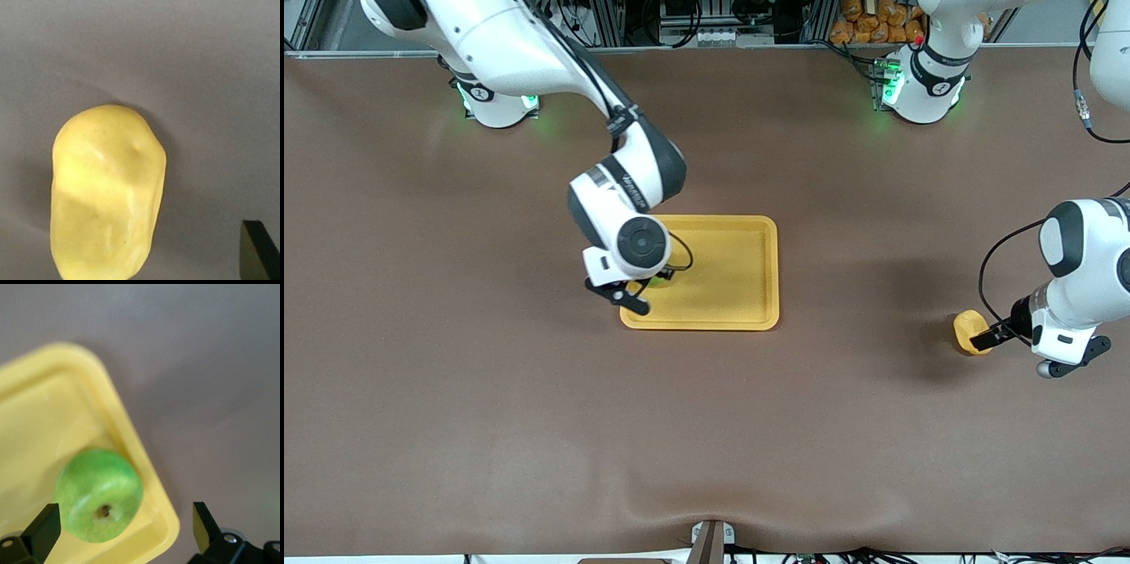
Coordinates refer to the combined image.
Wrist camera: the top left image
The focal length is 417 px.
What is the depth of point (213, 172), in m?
0.22
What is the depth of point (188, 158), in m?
0.22
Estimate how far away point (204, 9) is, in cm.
20.2
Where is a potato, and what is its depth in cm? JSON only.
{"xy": [107, 196], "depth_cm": 16.1}
